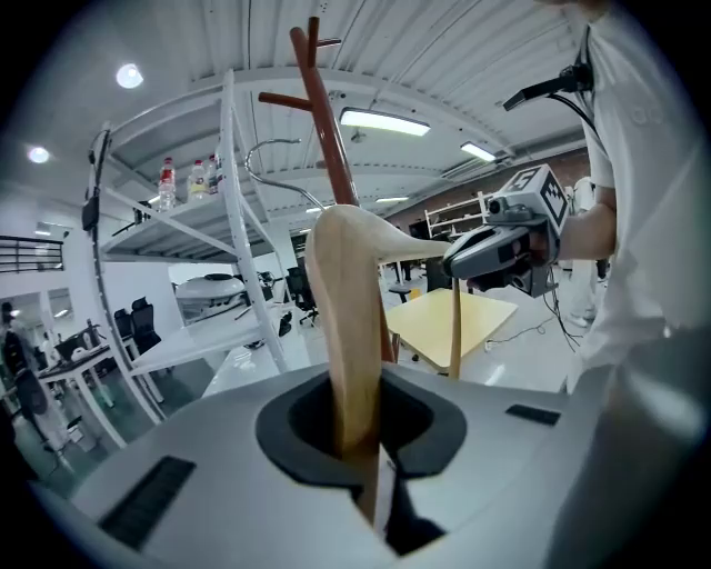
Q1. Is the spot at <219, 179> or is the spot at <416, 169> the farther one from the camera?
A1. The spot at <416, 169>.

Q2. Is the spot at <368, 322> further back in the scene than the spot at <257, 245>? Yes or no?
A2. No.

Q3. What's the camera depth reading for the spot at <389, 156> in inches? No need to be exact.
A3. 109 inches.

Q4. Check which of the spot at <228, 181> and the spot at <334, 316> is farther from the camera.
A4. The spot at <228, 181>.

